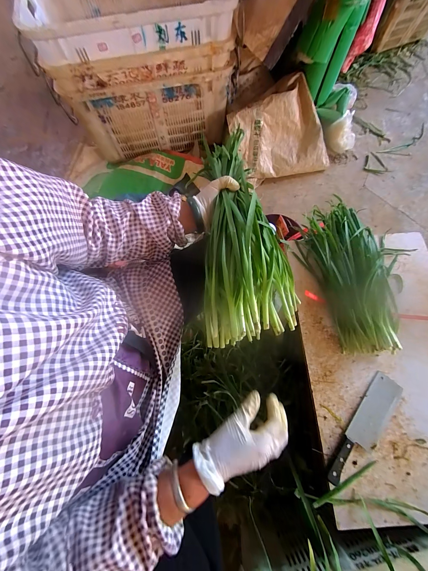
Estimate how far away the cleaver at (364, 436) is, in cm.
50.3
